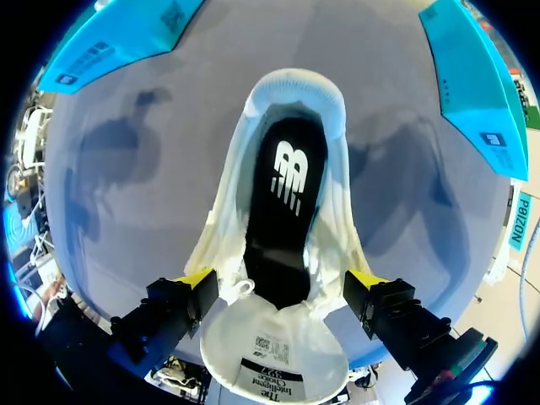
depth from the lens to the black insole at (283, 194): 14.9 cm
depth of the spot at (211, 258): 10.1 cm
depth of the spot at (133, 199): 17.9 cm
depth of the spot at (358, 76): 15.7 cm
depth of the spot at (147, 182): 17.6 cm
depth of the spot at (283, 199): 15.0 cm
